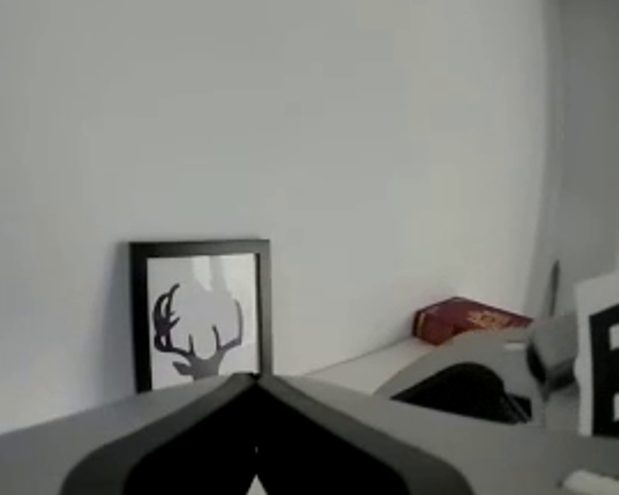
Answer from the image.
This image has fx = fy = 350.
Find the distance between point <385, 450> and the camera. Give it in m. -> about 0.070 m
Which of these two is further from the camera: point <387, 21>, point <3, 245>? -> point <387, 21>
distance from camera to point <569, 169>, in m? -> about 1.302 m
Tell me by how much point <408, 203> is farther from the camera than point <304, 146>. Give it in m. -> about 0.170 m
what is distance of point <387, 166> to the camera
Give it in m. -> about 0.534 m
